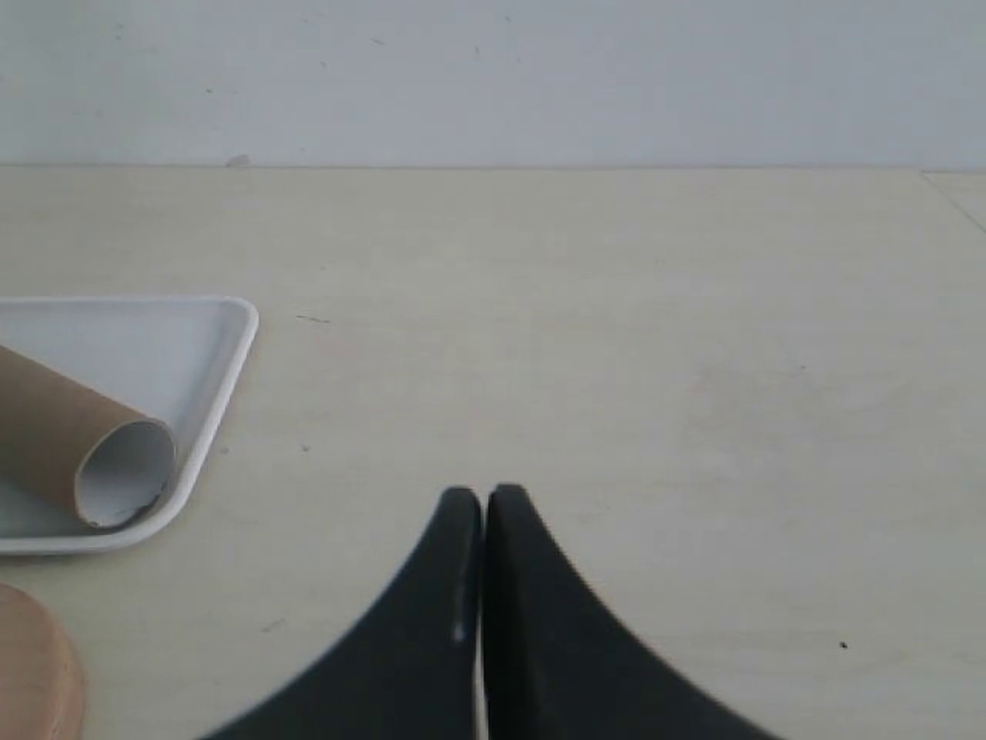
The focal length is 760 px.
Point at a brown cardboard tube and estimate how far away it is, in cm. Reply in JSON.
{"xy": [77, 447], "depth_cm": 31.9}
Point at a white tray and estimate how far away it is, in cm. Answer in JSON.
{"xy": [165, 355], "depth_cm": 44.2}
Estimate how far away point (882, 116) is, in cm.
62.4
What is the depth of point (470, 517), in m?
0.104
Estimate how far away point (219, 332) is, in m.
0.458
